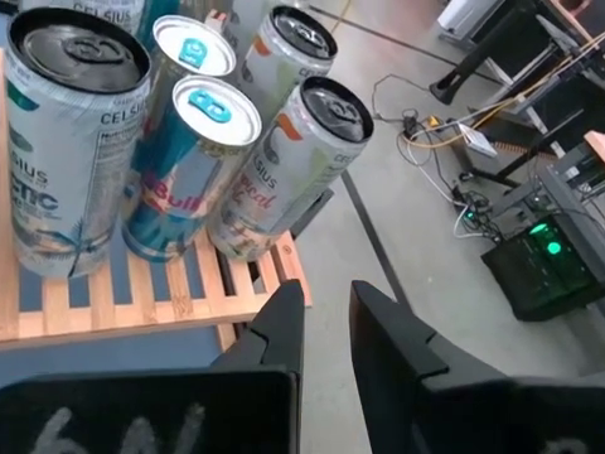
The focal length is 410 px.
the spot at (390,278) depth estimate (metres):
2.0
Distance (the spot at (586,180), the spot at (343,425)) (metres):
2.2
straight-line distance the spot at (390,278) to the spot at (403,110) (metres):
1.7
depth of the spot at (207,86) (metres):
0.2
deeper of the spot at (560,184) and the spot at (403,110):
spot at (403,110)
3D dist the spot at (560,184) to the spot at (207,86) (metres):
2.8
